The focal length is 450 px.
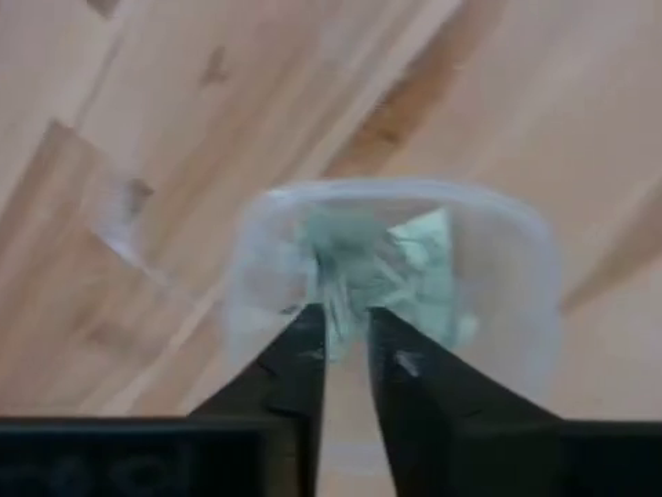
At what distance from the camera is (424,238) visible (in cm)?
16.5

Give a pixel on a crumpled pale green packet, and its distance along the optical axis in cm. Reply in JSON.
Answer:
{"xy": [341, 269], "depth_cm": 16.5}

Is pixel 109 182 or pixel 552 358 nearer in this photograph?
pixel 109 182

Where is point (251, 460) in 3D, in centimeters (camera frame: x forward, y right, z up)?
(3.5, -0.6, -1.7)

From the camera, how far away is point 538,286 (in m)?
0.175

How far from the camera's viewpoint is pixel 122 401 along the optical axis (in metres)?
0.189

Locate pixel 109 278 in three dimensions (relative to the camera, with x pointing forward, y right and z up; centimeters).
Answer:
(17.3, -8.8, -1.2)

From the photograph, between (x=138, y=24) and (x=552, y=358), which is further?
(x=552, y=358)

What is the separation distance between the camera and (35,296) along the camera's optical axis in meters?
0.175

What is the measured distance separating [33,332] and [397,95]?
0.566 ft

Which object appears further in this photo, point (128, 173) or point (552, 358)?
point (552, 358)

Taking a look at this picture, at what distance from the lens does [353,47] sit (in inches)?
5.91

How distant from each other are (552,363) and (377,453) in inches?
3.29

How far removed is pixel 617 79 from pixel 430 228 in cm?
7.9

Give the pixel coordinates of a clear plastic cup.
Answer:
(515, 276)

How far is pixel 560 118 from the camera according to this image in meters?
0.158

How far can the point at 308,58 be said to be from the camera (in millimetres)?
151

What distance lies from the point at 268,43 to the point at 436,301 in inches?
4.33

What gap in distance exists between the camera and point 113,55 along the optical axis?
0.149m
